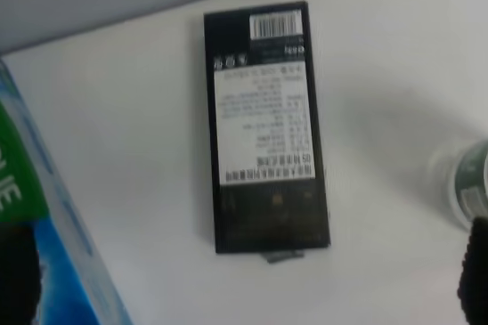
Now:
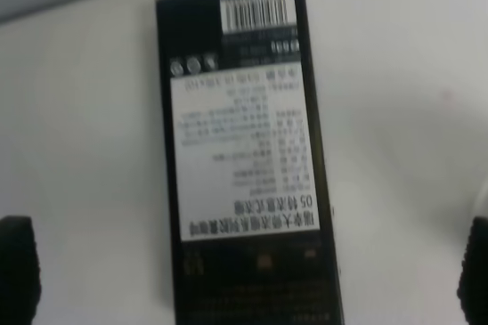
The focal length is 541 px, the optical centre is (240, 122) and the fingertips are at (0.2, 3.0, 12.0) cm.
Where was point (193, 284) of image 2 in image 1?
[228, 215]
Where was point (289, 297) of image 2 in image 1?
[293, 224]
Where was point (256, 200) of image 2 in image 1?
[272, 156]
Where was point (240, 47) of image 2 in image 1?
[263, 50]
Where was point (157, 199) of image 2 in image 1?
[198, 163]
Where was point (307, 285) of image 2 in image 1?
[306, 216]
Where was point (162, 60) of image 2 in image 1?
[208, 58]
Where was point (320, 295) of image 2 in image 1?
[314, 222]
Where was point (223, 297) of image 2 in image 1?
[248, 224]
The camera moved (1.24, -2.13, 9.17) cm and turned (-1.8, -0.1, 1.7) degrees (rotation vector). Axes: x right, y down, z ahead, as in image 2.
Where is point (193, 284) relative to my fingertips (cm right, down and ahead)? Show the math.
In image 1: (228, 215)
Lens distortion: small
Corrected for the turn = (228, 215) rotated by (1.8, 0.1, -1.7) degrees = (232, 198)
Shift in y = 198 - 284 = -86 px
Pixels from centre = 198 - 122 = 76 px
Depth = (focal length * move down - pixels from centre * move ahead) / shift = (541 * (-2.13) - 76 * 9.17) / (-86) = (-1152.33 - 696.92) / (-86) = -1849.25 / (-86) = 21.5 cm
Right of the camera = (x - centre x) * depth / focal length = (193 - 240) * 21.5 / 541 = -1.9 cm
Down from the camera = (y - centre y) * depth / focal length = (284 - 122) * 21.5 / 541 = 6.4 cm
Offset = (right, down, depth) - fingertips = (-1.9, 6.4, 21.5) - (0.2, 3.0, 12.0) = (-2.1, 3.4, 9.5) cm
Between the fingers? no
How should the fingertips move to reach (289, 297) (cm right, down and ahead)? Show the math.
In image 1: (293, 224)
Lens distortion: small
Corrected for the turn = (293, 224) rotated by (1.8, 0.1, -1.7) degrees = (296, 205)
Shift in y = 205 - 297 = -92 px
Pixels from centre = 205 - 122 = 83 px
Depth = (focal length * move down - pixels from centre * move ahead) / shift = (541 * (-2.13) - 83 * 9.17) / (-92) = (-1152.33 - 761.11) / (-92) = -1913.44 / (-92) = 20.8 cm
Right of the camera = (x - centre x) * depth / focal length = (289 - 240) * 20.8 / 541 = 1.9 cm
Down from the camera = (y - centre y) * depth / focal length = (297 - 122) * 20.8 / 541 = 6.7 cm
Offset = (right, down, depth) - fingertips = (1.9, 6.7, 20.8) - (0.2, 3.0, 12.0) = (1.7, 3.7, 8.8) cm
Between the fingers? no
